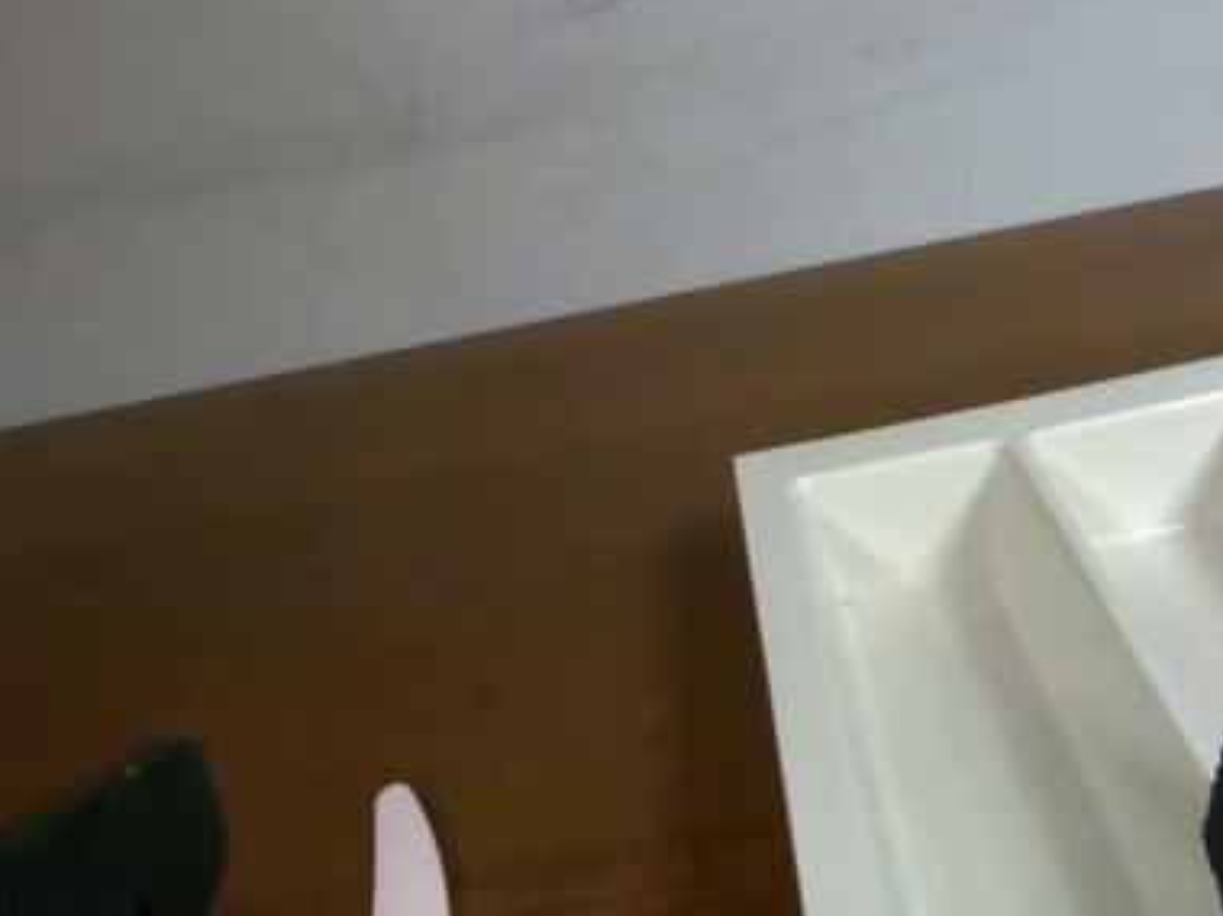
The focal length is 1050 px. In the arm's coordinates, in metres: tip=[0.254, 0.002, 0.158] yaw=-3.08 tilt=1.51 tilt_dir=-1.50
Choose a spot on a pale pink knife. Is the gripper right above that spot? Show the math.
Pale pink knife: at (408, 895)
Spot straight below the gripper: below the picture
Gap right in the picture ≈ -0.121 m
Gap up in the picture ≈ 0.120 m
Picture right, in the arm's axes = (cos(yaw), sin(yaw)) = (cos(-3.08), sin(-3.08)) = (-0.998, -0.062)
Picture up, in the arm's axes = (-sin(yaw), cos(yaw)) = (0.062, -0.998)
Move = gap right × picture right + gap up × picture up = -0.121 × (-0.998, -0.062) + 0.120 × (0.062, -0.998) = (0.128, -0.112) m
New position = tip + move = (0.254, 0.002) + (0.128, -0.112) = (0.382, -0.110) m
Length of the move = √(0.128² + (-0.112)²) = 0.170 m
Lined up (within 0.02 m)? 0.170 ≥ 0.02, so no
